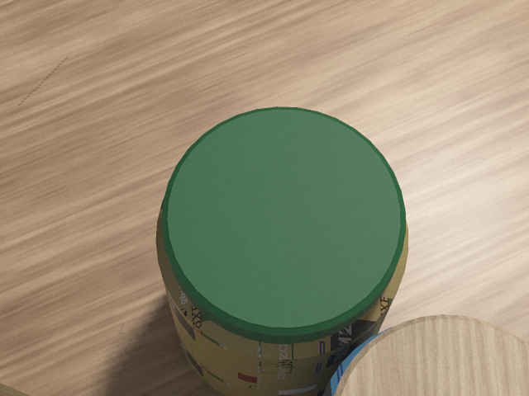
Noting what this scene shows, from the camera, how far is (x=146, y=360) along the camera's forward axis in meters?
0.427

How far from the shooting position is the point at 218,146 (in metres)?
0.335

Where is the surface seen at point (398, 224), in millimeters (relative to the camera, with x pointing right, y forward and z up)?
(42, 326, -8)

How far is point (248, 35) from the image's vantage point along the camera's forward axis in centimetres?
48.2

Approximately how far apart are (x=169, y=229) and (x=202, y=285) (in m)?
0.021

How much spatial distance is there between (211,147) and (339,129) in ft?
0.137

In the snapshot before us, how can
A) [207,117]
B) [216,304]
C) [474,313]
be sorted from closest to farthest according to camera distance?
[216,304] → [474,313] → [207,117]

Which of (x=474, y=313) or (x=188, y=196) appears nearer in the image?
(x=188, y=196)

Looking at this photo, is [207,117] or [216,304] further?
[207,117]

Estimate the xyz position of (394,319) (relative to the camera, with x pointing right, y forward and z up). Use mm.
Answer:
(54, 434, -51)

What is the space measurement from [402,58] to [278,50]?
0.057 meters

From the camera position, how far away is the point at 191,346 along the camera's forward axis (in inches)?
14.81

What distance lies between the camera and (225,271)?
31.9cm

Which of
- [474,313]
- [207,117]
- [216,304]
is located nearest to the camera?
[216,304]

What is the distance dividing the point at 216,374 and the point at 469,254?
0.128 m

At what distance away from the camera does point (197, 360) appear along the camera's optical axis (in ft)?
1.280

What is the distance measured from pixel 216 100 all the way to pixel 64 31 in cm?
7.9

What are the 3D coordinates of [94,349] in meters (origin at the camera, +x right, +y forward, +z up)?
(-0.069, 0.428, -0.062)

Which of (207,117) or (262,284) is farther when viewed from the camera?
(207,117)

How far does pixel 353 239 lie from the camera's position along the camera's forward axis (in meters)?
0.324

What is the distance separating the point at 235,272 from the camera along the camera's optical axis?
31.9cm

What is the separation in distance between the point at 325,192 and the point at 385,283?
34 mm

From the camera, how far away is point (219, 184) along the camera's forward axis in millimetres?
330
